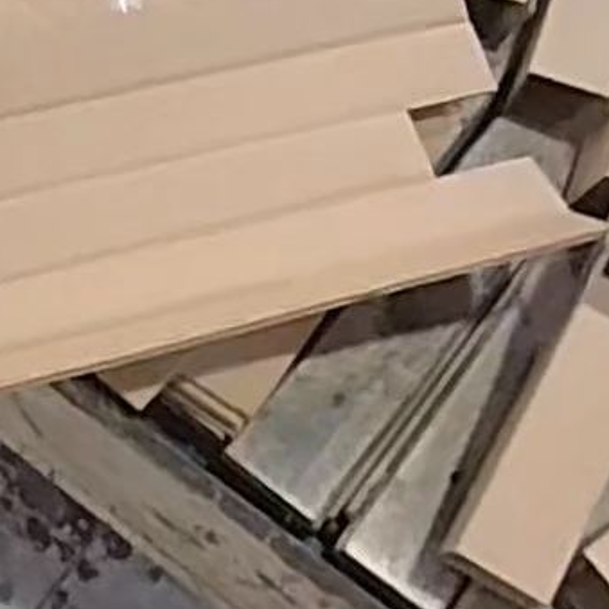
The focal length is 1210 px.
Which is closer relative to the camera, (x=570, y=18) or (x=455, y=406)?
(x=455, y=406)

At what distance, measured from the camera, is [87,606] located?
1385mm

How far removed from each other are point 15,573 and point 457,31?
2.663ft

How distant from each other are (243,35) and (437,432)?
1.178ft

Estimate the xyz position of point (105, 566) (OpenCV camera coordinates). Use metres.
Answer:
(-0.230, 0.301, 1.401)

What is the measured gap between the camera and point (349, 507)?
3.006ft

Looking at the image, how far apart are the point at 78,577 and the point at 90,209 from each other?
0.630 meters

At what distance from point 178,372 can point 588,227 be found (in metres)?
0.321

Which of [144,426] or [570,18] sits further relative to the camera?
[570,18]

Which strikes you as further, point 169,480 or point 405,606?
point 169,480

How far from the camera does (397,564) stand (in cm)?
89.6

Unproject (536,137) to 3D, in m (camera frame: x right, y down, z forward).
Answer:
(0.200, -0.146, 1.058)

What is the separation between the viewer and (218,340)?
882 mm

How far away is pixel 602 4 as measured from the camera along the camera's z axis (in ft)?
3.457

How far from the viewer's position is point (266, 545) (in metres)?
0.975

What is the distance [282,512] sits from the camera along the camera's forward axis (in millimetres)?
928

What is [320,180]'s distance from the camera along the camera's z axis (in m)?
0.941

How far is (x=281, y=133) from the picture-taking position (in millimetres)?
933

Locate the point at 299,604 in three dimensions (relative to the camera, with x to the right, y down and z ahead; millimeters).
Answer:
(-6, 252, 1042)

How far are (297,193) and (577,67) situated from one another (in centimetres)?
27.5

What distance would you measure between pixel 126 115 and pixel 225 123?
7.7 centimetres
